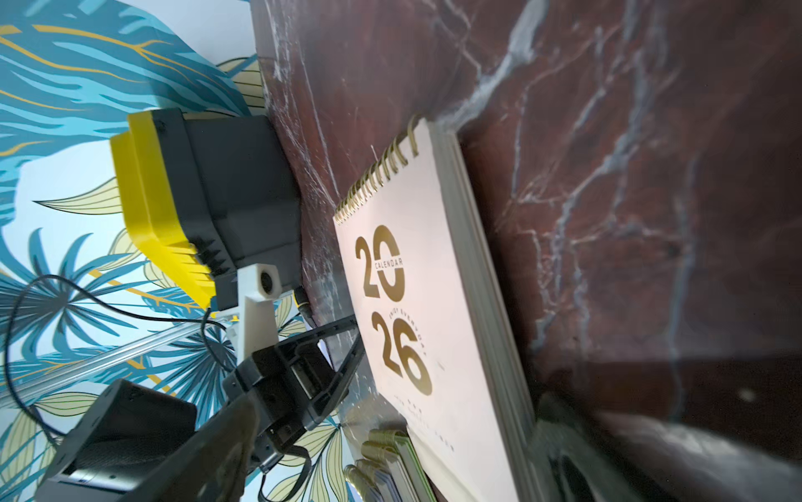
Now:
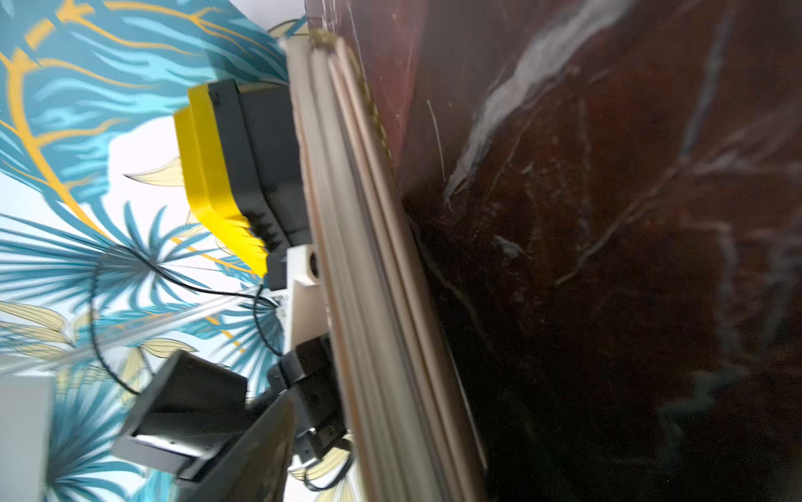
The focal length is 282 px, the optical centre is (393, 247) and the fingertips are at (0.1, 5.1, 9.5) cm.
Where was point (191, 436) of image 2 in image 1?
[135, 463]
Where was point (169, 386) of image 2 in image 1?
[111, 414]
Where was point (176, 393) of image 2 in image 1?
[119, 420]
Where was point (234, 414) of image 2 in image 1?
[183, 436]
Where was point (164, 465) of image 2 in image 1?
out of view
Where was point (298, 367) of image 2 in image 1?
[255, 371]
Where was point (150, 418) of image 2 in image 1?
[88, 449]
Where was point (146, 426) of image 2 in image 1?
[84, 459]
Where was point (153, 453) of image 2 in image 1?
[84, 493]
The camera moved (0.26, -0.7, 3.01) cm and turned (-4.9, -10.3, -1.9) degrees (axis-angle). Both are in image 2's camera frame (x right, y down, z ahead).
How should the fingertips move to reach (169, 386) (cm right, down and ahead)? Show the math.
Match in image 1: (111, 414)
Lens distortion: small
With the camera's turn undone = (111, 414) rotated by (4.9, 10.3, 1.9) degrees = (202, 356)
Parallax in x = 202 - 169 = 33 px
Pixels from centre = 202 - 393 = -191 px
Depth = (focal length × move right - pixels from centre × move ahead) / parallax = (282 × 0.26 - (-191) × 3.01) / 33 = (73.32 - (-574.91)) / 33 = 648.23 / 33 = 19.6 cm
Right of the camera ≈ -15.6 cm
Down from the camera ≈ 9.0 cm
From the fingertips = (right, down, depth) - fingertips = (-15.6, 9.0, 19.6) - (0.1, 5.1, 9.5) = (-15.7, 3.9, 10.1) cm
Between the fingers? no
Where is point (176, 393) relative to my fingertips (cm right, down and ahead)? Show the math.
Match in image 1: (119, 420)
Lens distortion: small
With the camera's turn undone = (119, 420) rotated by (4.9, 10.3, 1.9) degrees = (208, 361)
Parallax in x = 208 - 176 = 32 px
Pixels from centre = 208 - 393 = -185 px
Depth = (focal length × move right - pixels from centre × move ahead) / parallax = (282 × 0.26 - (-185) × 3.01) / 32 = (73.32 - (-556.85)) / 32 = 630.17 / 32 = 19.7 cm
Right of the camera ≈ -15.2 cm
Down from the camera ≈ 9.6 cm
From the fingertips = (right, down, depth) - fingertips = (-15.2, 9.6, 19.7) - (0.1, 5.1, 9.5) = (-15.3, 4.5, 10.2) cm
Between the fingers? no
